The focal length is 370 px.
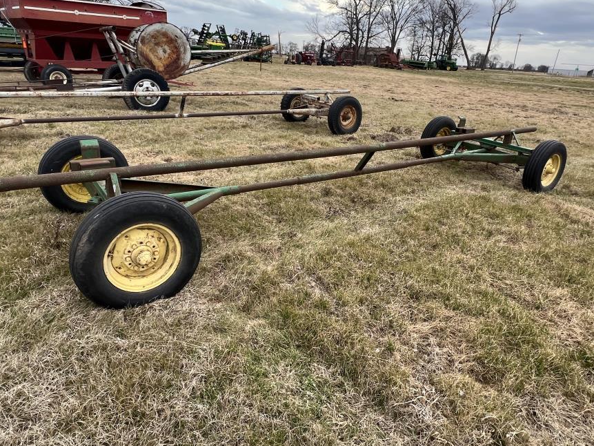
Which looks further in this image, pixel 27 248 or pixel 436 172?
pixel 436 172

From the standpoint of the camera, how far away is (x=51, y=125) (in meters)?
6.36

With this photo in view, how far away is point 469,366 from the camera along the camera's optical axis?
6.48 feet

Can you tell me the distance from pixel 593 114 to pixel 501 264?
1311 centimetres

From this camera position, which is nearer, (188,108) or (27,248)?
(27,248)

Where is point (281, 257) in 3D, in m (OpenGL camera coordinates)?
(-0.11, -0.26, -2.85)

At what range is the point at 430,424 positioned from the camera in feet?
5.53

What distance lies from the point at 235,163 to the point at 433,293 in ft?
5.18

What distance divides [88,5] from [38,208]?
26.8 ft

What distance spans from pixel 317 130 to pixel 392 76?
2142 cm

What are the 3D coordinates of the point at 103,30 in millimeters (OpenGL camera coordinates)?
(-4417, 4417, -8452)

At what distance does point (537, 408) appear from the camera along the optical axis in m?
1.79

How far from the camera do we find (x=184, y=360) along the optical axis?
1890 mm

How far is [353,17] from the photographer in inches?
1967

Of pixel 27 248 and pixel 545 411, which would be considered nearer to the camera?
pixel 545 411

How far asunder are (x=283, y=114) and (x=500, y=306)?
6368mm

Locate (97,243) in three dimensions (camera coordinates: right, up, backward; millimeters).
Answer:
(-1021, -102, -1939)

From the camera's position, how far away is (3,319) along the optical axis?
2061 mm

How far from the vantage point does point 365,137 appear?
22.9ft

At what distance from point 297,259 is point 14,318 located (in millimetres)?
1725

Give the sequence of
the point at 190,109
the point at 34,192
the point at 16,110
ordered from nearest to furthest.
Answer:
1. the point at 34,192
2. the point at 16,110
3. the point at 190,109

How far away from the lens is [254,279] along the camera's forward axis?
2.55 m

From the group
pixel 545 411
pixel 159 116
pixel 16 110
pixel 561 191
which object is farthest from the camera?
pixel 16 110
